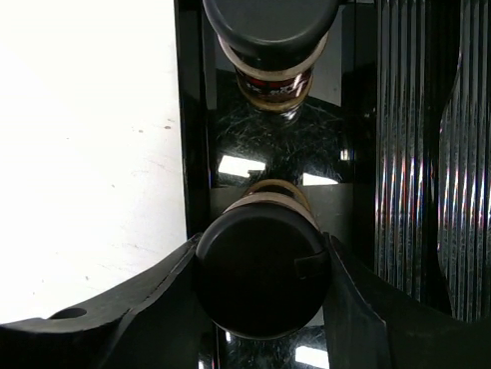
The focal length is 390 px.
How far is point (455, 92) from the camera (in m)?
0.205
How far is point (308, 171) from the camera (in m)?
0.216
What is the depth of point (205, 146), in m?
0.214
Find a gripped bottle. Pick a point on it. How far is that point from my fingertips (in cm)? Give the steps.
Where the fingertips would meet: pixel (266, 244), depth: about 14.9 cm
Gripped bottle: pixel (259, 270), depth: about 11.4 cm
Forward = object depth - fingertip depth = 11.4 - 14.9 = -3.5 cm
Right of the fingertips: about 0.0 cm
Down from the fingertips: about 0.4 cm
Distance = sqrt(forward^2 + right^2 + down^2) = sqrt((-3.5)^2 + 0.0^2 + 0.4^2) = 3.5 cm
